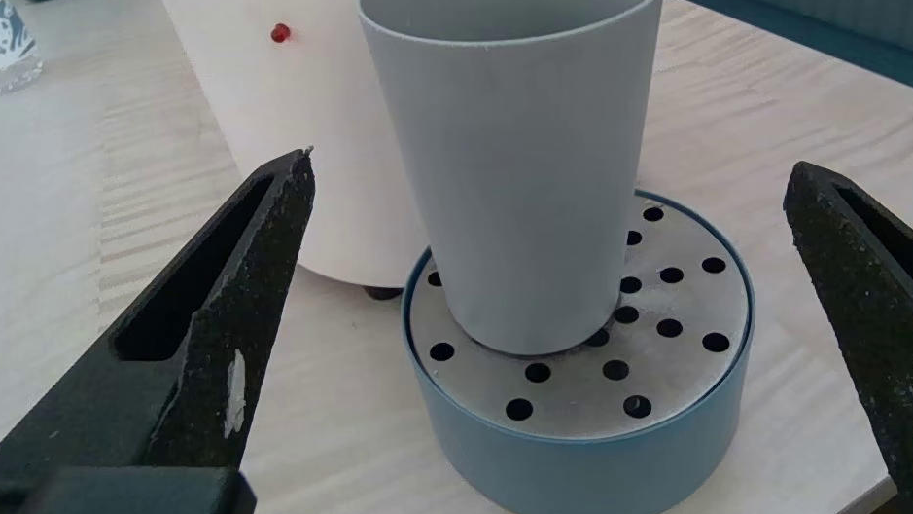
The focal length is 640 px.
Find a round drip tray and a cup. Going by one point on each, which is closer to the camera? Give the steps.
Round drip tray: at (579, 443), depth: about 17.8 cm
Cup: at (515, 130), depth: about 14.6 cm
Depths: 14.6 < 17.8
Closer to the camera: cup
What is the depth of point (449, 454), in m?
0.219
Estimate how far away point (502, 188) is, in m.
0.159
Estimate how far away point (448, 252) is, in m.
0.188
